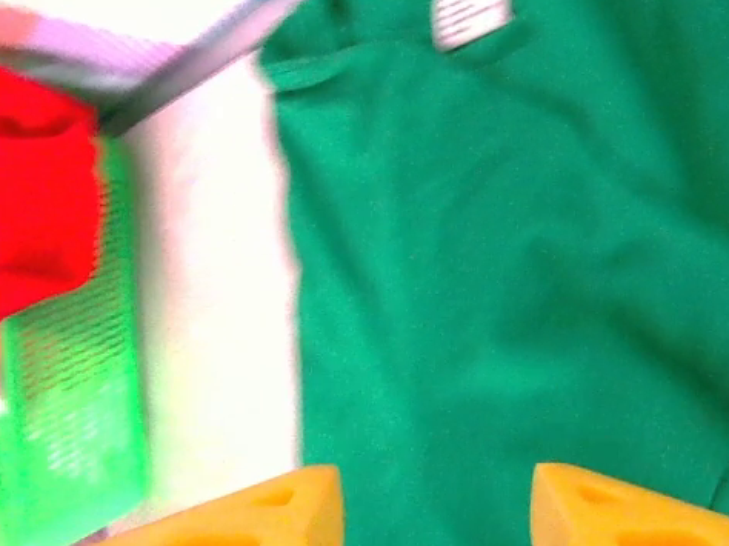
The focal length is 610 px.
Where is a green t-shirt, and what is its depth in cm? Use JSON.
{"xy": [586, 251], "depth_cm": 18.1}
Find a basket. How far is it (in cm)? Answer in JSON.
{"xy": [63, 420], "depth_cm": 43.5}
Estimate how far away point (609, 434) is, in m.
0.179
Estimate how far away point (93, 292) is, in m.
0.451
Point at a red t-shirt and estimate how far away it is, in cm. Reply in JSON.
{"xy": [17, 188], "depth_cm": 37.8}
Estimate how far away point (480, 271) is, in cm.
21.1
